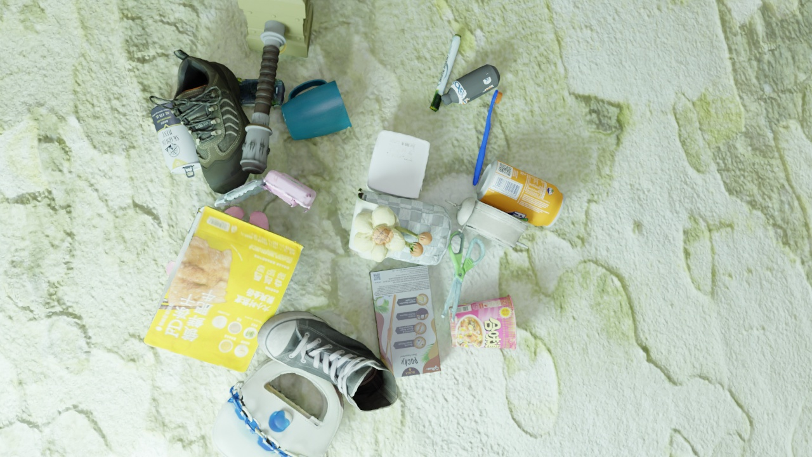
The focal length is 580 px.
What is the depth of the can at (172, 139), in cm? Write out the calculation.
Edges: (166, 101), (190, 177)
Real size ≈ 13.3 cm
Size in pixels = √((190 - 166)² + (177 - 101)²) = 80 px
Depth = focal length × real size / size in pixels = 580 × 13.3 / 80 = 96.4 cm
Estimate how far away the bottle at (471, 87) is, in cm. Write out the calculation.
Edges: (442, 101), (499, 72)
Real size ≈ 11.4 cm
Size in pixels = √((499 - 442)² + (101 - 72)²) = 64 px
Depth = focal length × real size / size in pixels = 580 × 11.4 / 64 = 103.3 cm
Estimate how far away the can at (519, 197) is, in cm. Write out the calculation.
Edges: (480, 176), (560, 212)
Real size ≈ 15.4 cm
Size in pixels = √((560 - 480)² + (212 - 176)²) = 88 px
Depth = focal length × real size / size in pixels = 580 × 15.4 / 88 = 101.5 cm
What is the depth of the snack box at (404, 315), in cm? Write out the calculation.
Edges: (399, 268), (413, 375)
Real size ≈ 19.0 cm
Size in pixels = √((413 - 399)² + (375 - 268)²) = 108 px
Depth = focal length × real size / size in pixels = 580 × 19.0 / 108 = 102.0 cm
